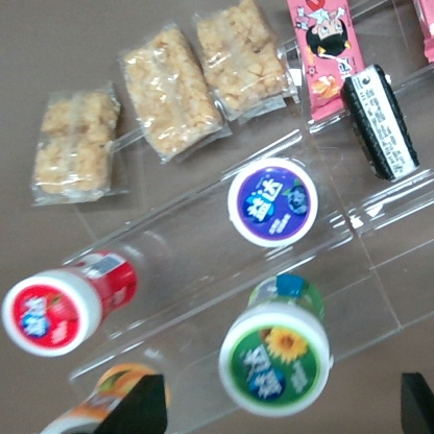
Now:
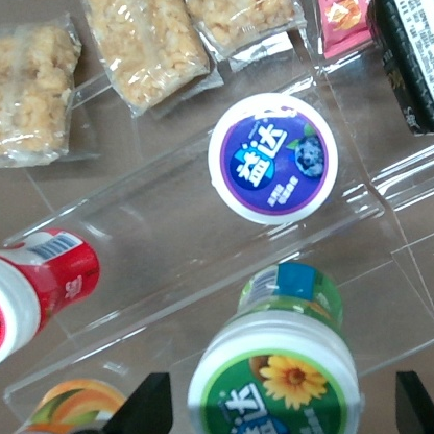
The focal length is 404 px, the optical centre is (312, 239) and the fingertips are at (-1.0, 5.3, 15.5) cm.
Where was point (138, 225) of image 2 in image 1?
[166, 248]
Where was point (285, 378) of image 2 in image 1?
[281, 343]
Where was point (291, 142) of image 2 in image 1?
[285, 190]
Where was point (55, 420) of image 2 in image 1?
[116, 389]
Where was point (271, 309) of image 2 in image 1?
[272, 302]
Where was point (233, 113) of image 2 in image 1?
[245, 171]
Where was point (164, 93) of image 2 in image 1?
[187, 144]
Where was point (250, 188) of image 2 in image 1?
[257, 222]
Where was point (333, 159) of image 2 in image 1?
[314, 201]
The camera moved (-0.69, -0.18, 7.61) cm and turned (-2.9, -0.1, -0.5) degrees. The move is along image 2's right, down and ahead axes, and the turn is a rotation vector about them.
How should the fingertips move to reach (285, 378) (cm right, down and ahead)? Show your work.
Match in image 1: (281, 343)
Lens distortion: small
Corrected for the turn = (281, 343) rotated by (2.9, 0.1, 0.5) degrees = (281, 321)
Disparity in y = 321 - 378 = -57 px
Pixels from centre = 321 - 239 = 82 px
Depth = (focal length * move down - pixels from centre * move ahead) / disparity = (404 * (-0.18) - 82 * 7.61) / (-57) = (-72.72 - 624.02) / (-57) = -696.74 / (-57) = 12.2 cm
Right of the camera = (x - centre x) * depth / focal length = (285 - 312) * 12.2 / 404 = -0.8 cm
Down from the camera = (y - centre y) * depth / focal length = (378 - 239) * 12.2 / 404 = 4.2 cm
Offset = (right, down, depth) - fingertips = (-0.8, 4.2, 12.2) - (-1.0, 5.3, 15.5) = (0.2, -1.1, -3.3) cm
Is that point where the fingertips would close? maybe
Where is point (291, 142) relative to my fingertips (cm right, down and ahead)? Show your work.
Match in image 1: (285, 190)
Lens distortion: small
Corrected for the turn = (285, 190) rotated by (2.9, 0.1, 0.5) degrees = (286, 169)
Disparity in y = 169 - 142 = 27 px
Pixels from centre = 169 - 239 = -70 px
Depth = (focal length * move down - pixels from centre * move ahead) / disparity = (404 * (-0.18) - (-70) * 7.61) / 27 = (-72.72 - (-532.7)) / 27 = 459.98 / 27 = 17.0 cm
Right of the camera = (x - centre x) * depth / focal length = (291 - 312) * 17.0 / 404 = -0.9 cm
Down from the camera = (y - centre y) * depth / focal length = (142 - 239) * 17.0 / 404 = -4.1 cm
Offset = (right, down, depth) - fingertips = (-0.9, -4.1, 17.0) - (-1.0, 5.3, 15.5) = (0.1, -9.4, 1.5) cm
Is that point where the fingertips would close? no
